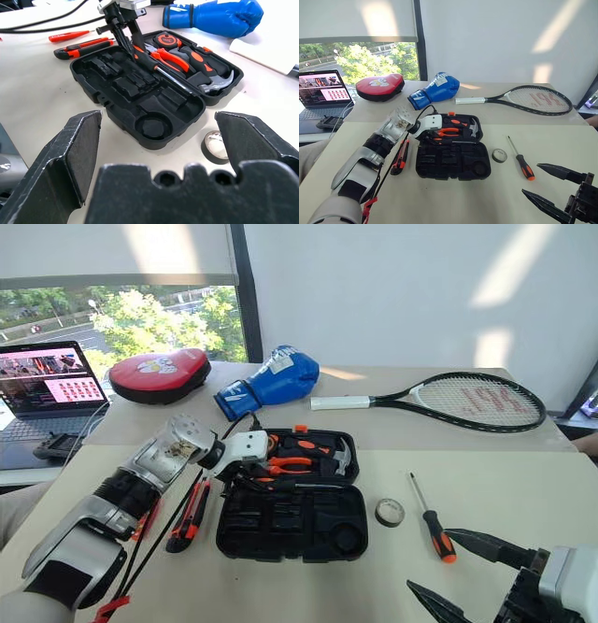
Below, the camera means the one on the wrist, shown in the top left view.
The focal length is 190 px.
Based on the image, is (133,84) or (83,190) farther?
(133,84)

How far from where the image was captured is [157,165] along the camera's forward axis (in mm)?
250

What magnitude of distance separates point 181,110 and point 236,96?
128 millimetres

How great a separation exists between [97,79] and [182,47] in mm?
232

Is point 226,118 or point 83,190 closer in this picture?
point 83,190

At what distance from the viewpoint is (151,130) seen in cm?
27.2

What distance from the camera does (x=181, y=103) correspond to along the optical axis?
0.31m

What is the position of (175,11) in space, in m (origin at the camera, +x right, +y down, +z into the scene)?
(0.077, -0.276, 0.504)

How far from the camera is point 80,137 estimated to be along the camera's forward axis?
0.225 ft

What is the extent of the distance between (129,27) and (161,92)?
0.494 ft

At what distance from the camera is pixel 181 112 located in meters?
0.30

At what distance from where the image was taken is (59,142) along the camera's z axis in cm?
6.2

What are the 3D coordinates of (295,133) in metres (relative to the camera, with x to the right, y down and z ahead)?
(0.250, 0.036, 0.306)

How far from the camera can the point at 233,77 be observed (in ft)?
1.26

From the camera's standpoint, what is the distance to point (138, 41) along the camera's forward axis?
1.236 feet

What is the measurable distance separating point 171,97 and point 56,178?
277 mm

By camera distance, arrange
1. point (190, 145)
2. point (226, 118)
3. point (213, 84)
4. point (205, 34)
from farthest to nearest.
point (205, 34) → point (213, 84) → point (190, 145) → point (226, 118)

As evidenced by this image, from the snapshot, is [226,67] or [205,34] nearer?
[226,67]

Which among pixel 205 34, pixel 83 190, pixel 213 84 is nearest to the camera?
pixel 83 190

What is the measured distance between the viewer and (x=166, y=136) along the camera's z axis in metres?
0.27

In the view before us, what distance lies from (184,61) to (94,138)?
335mm

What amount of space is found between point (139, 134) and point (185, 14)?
396 mm

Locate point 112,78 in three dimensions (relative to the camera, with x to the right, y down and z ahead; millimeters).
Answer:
(-66, -63, 351)
